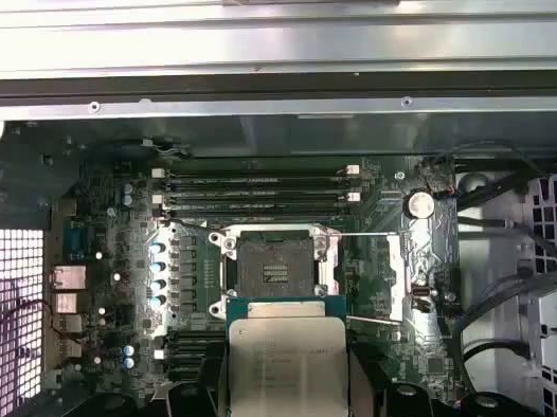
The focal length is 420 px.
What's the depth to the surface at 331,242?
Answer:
0.323 m.
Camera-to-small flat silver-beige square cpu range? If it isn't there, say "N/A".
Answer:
0.153 m from the camera.
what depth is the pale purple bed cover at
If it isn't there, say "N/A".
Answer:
N/A
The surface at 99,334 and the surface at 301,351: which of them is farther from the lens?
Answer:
the surface at 99,334
